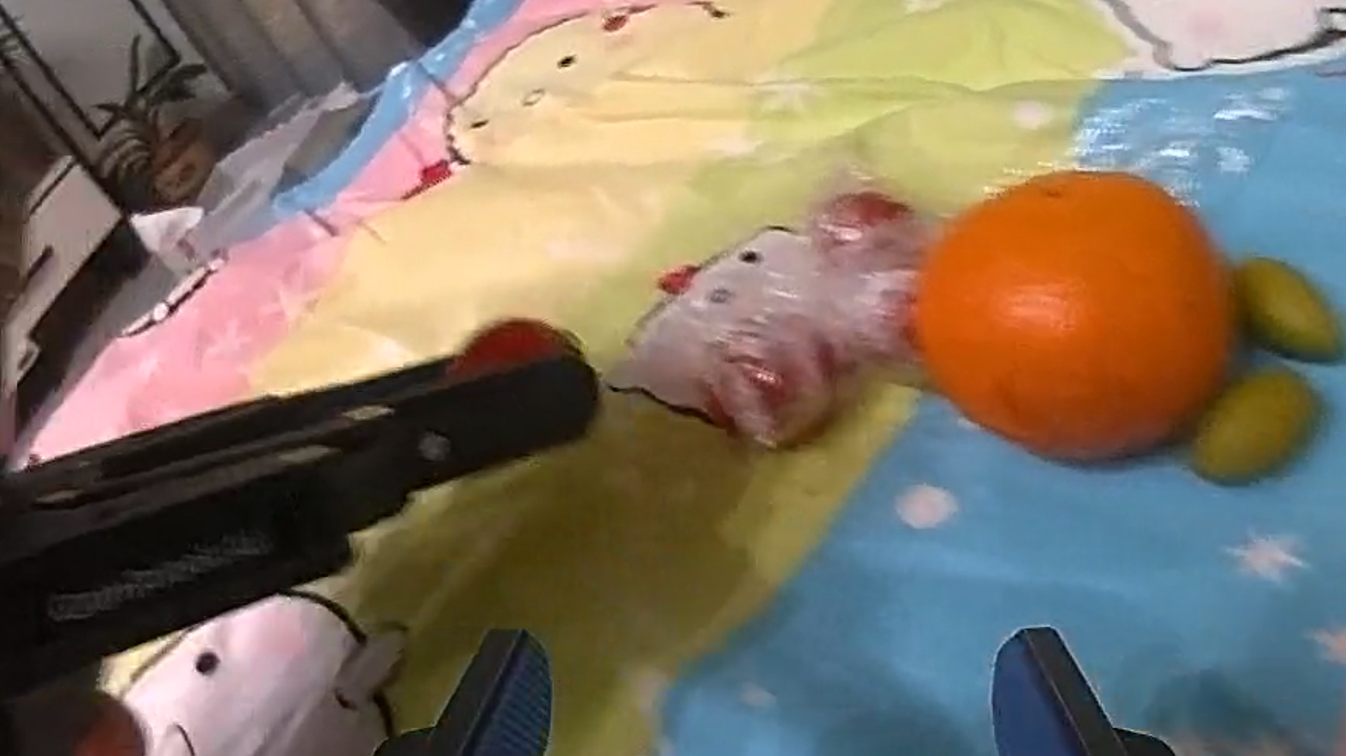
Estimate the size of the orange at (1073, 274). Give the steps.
Actual size ≈ 5.8 cm
Edges: (1073, 171), (1073, 461)
Size in pixels = 461 - 171 = 290 px
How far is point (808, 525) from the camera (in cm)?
21.4
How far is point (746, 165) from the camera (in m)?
0.32
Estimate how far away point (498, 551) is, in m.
0.23
